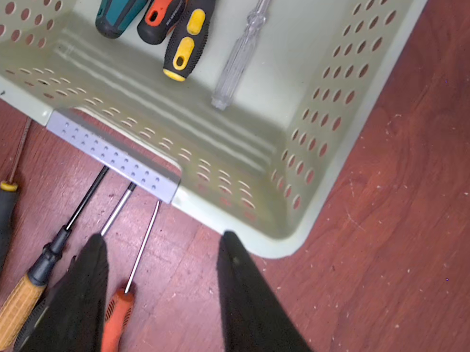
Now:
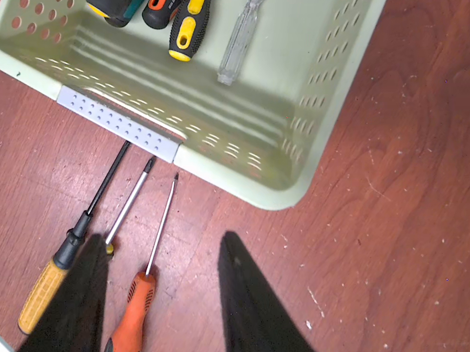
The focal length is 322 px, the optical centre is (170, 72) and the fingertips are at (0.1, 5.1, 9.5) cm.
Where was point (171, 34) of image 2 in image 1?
[167, 51]
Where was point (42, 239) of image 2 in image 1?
[15, 252]
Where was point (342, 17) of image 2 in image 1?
[343, 58]
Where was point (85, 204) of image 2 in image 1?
[64, 218]
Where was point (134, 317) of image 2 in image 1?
[111, 335]
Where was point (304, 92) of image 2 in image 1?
[297, 125]
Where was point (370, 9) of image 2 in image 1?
[379, 67]
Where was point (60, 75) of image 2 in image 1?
[48, 95]
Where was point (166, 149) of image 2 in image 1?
[163, 190]
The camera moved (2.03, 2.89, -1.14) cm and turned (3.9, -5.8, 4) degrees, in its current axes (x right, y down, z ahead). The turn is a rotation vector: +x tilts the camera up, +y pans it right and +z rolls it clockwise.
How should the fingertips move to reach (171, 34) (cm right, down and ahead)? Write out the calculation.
Same point in image 1: (167, 51)
Lens distortion: small
With the camera's turn undone = (167, 51) rotated by (-3.9, 5.8, -4) degrees = (199, 72)
Disparity in y = 72 - 34 = 38 px
Pixels from centre = 72 - 72 = 0 px
Depth = (focal length × move down - pixels from centre × move ahead) / disparity = (322 × 2.89 - 0 × (-1.14)) / 38 = (930.58 - 0) / 38 = 930.58 / 38 = 24.5 cm
Right of the camera ≈ 0.1 cm
Down from the camera ≈ -2.7 cm
From the fingertips = (right, down, depth) - fingertips = (0.1, -2.7, 24.5) - (0.1, 5.1, 9.5) = (0.0, -7.8, 15.0) cm
Between the fingers? no
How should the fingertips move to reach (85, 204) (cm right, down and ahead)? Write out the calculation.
Same point in image 1: (64, 218)
Lens distortion: small
With the camera's turn undone = (64, 218) rotated by (-3.9, 5.8, -4) degrees = (107, 247)
Disparity in y = 247 - 204 = 43 px
Pixels from centre = 247 - 72 = 175 px
Depth = (focal length × move down - pixels from centre × move ahead) / disparity = (322 × 2.89 - 175 × (-1.14)) / 43 = (930.58 - (-199.5)) / 43 = 1130.08 / 43 = 26.3 cm
Right of the camera ≈ -7.0 cm
Down from the camera ≈ 10.1 cm
From the fingertips = (right, down, depth) - fingertips = (-7.0, 10.1, 26.3) - (0.1, 5.1, 9.5) = (-7.1, 5.0, 16.8) cm
Between the fingers? no
